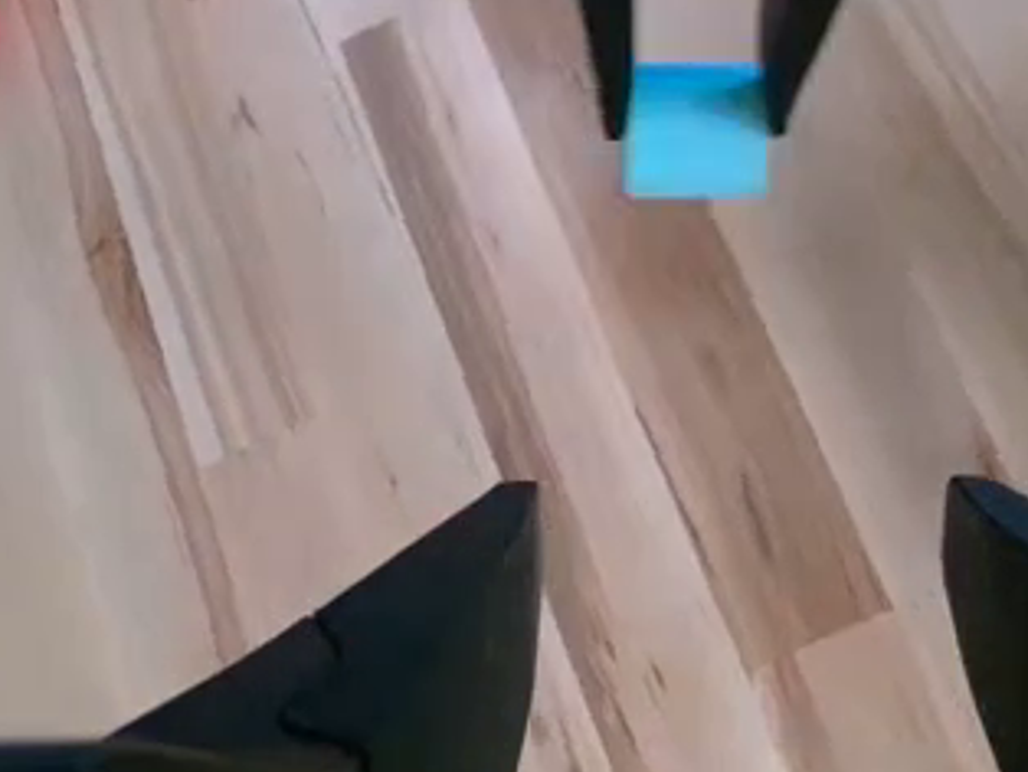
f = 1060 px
* **the teal block @ (695, 145) real width:** 2.9cm.
* **the teal block @ (695, 145) camera depth:** 22.0cm.
